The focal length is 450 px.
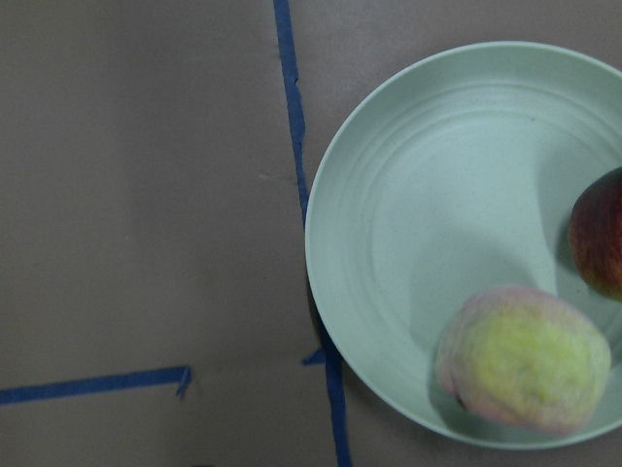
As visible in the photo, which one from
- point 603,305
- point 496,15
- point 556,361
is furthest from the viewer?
point 496,15

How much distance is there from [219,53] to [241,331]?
0.607ft

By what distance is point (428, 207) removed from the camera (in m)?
0.28

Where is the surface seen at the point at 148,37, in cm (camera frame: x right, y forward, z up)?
(-11.3, 30.8, 13.4)

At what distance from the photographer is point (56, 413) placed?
0.958 ft

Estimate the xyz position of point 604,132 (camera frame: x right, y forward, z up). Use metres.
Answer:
(0.172, 0.264, 0.058)

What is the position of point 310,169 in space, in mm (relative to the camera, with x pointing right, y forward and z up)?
(-1, 293, 41)

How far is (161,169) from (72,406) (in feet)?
0.54

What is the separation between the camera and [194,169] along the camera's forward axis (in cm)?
29.9

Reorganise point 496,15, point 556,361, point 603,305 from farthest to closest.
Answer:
point 496,15 → point 603,305 → point 556,361

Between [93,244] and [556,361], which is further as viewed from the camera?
[93,244]

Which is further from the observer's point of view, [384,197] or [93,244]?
[93,244]

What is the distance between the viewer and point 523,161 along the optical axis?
27.4 cm

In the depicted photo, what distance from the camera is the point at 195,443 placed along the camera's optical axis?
28.4cm

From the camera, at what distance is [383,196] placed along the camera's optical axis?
0.28 meters

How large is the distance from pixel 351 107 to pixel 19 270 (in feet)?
0.81

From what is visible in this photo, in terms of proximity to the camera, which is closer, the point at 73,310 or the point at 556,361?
the point at 556,361

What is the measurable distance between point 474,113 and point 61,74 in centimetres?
27.8

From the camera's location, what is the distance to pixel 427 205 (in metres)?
0.28

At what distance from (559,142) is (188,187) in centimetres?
23.4

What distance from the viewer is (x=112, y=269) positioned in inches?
11.71

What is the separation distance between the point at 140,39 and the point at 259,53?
8.4 cm

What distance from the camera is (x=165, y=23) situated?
0.31 m
